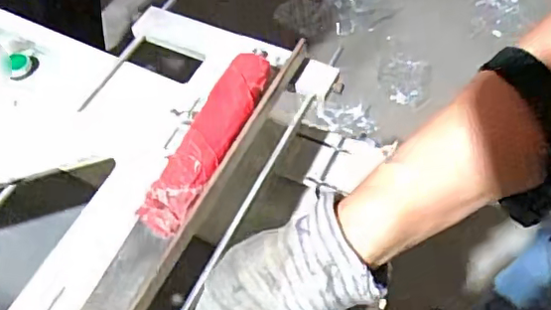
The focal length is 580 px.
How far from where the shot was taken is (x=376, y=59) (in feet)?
5.044

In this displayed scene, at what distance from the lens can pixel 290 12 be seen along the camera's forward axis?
5.179ft

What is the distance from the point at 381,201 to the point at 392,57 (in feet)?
4.184

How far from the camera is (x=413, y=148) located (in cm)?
33.5

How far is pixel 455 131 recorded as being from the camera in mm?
330

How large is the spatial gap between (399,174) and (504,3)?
1508mm

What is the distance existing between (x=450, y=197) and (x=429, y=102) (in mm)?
1187

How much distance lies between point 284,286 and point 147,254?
89 mm

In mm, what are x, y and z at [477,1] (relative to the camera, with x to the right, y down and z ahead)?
(571, -435, 1675)

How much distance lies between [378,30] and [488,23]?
312mm

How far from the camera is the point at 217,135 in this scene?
37.9cm

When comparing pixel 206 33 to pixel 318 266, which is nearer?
pixel 318 266

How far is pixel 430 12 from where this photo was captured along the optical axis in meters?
1.663

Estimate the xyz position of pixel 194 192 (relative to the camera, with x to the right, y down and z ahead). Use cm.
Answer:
(-5.0, 2.3, 36.0)

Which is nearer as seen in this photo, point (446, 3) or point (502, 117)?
point (502, 117)

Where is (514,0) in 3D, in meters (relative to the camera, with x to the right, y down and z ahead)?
(0.670, -0.433, 1.660)

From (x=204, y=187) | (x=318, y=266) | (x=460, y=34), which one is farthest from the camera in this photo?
(x=460, y=34)

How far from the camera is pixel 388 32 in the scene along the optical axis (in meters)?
1.606

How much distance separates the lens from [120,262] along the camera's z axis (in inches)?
13.57

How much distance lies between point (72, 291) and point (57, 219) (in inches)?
6.82

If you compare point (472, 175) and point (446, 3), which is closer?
point (472, 175)

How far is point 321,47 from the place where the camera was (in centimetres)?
159.8

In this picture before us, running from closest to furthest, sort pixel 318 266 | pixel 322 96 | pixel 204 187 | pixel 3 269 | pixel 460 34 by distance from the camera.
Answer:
pixel 318 266, pixel 204 187, pixel 322 96, pixel 3 269, pixel 460 34
